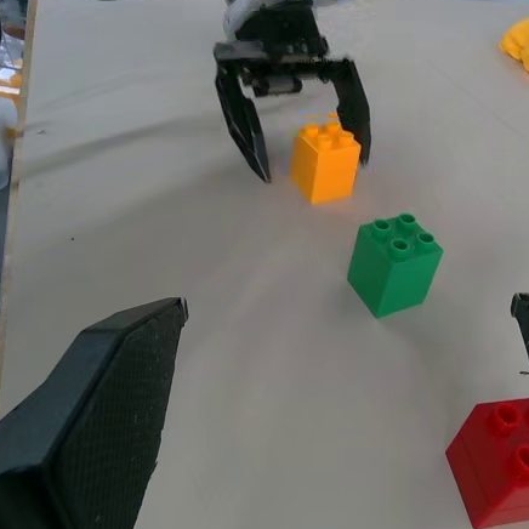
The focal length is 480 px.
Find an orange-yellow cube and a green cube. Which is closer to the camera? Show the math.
Orange-yellow cube: at (324, 163), depth ≈ 30.0 cm
Green cube: at (393, 263), depth ≈ 22.8 cm
Compare the depths: 22.8 < 30.0
Answer: green cube
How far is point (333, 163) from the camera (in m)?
0.303
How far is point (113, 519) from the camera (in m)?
0.066
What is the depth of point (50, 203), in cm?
28.1
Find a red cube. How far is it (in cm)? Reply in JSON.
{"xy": [510, 461], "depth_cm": 15.8}
